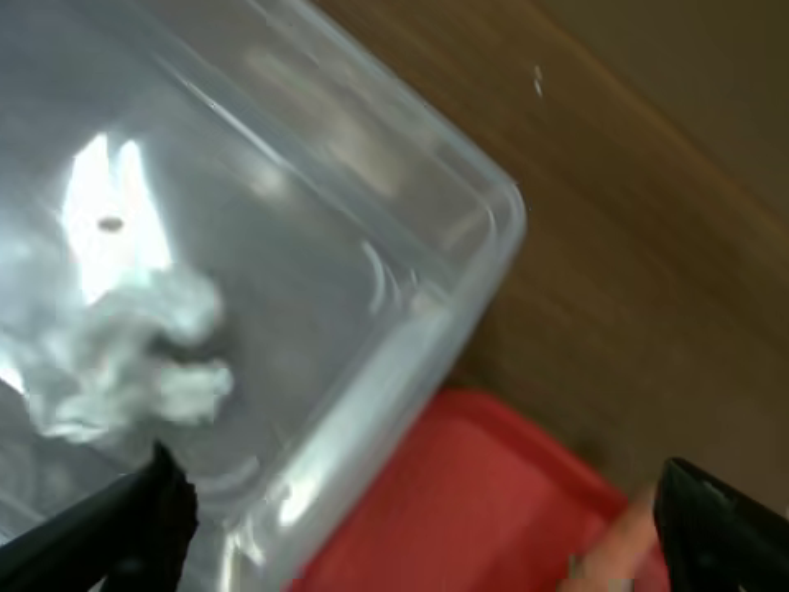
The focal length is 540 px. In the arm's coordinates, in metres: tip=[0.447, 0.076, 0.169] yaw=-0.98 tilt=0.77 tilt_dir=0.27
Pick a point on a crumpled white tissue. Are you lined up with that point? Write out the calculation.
Crumpled white tissue: at (120, 356)
Going straight down, the gripper lands at: (315, 458)
Gap right in the picture ≈ -0.091 m
Gap up in the picture ≈ 0.044 m
Picture right, in the arm's axes = (cos(yaw), sin(yaw)) = (cos(-0.98), sin(-0.98)) = (0.557, -0.830)
Picture up, in the arm's axes = (-sin(yaw), cos(yaw)) = (0.830, 0.557)
Move = gap right * picture right + gap up * picture up = -0.091 * (0.557, -0.830) + 0.044 * (0.830, 0.557) = (-0.014, 0.100) m
Target = tip + move = (0.447, 0.076) + (-0.014, 0.100) = (0.433, 0.176) m
Length of the move = sqrt((-0.014)^2 + 0.100^2) = 0.101 m
Lined up (within 0.02 m)? 0.101 >= 0.02, so no
